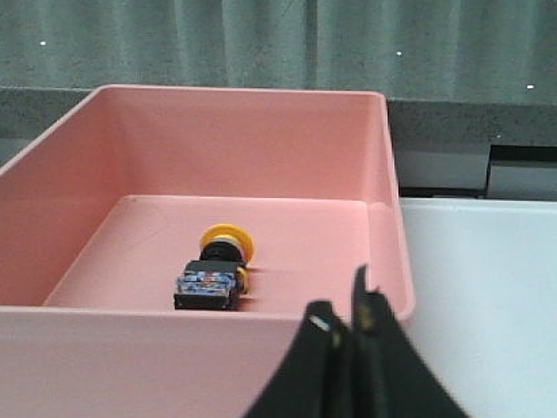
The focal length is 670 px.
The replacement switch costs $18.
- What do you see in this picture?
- I see an open pink bin on a white surface with a small black and yellow device inside it, and the dark tips of my gripper in the foreground.
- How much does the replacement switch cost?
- $18
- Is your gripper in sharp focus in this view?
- No, it's blurry.
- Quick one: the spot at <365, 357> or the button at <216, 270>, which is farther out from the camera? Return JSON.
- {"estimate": "button at <216, 270>"}
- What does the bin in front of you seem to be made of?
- It seems to be made of plastic.
